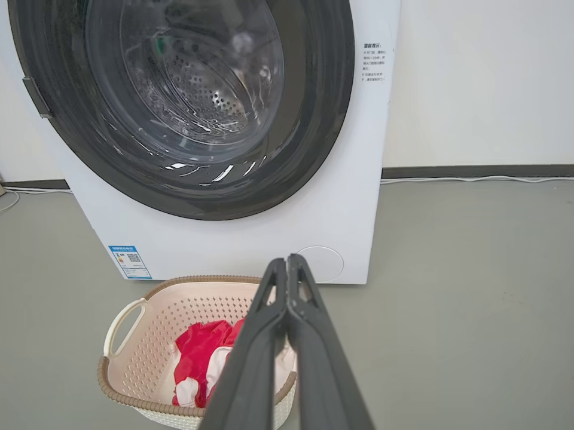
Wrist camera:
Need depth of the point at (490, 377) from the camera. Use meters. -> 0.500
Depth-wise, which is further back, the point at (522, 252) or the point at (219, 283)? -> point at (522, 252)
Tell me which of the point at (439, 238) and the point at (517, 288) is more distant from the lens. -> point at (439, 238)
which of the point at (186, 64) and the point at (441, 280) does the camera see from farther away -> point at (441, 280)
